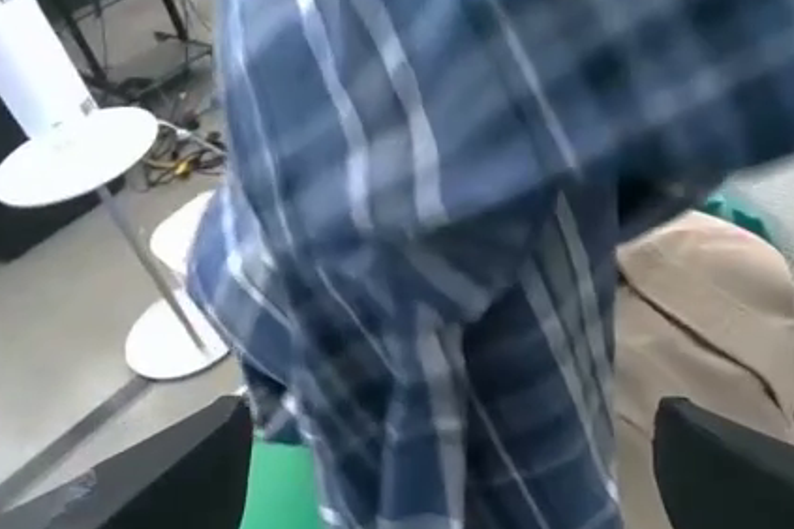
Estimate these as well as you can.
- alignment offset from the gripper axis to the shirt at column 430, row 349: Left 0.003 metres / up 0.002 metres
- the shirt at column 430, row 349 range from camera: 0.135 metres
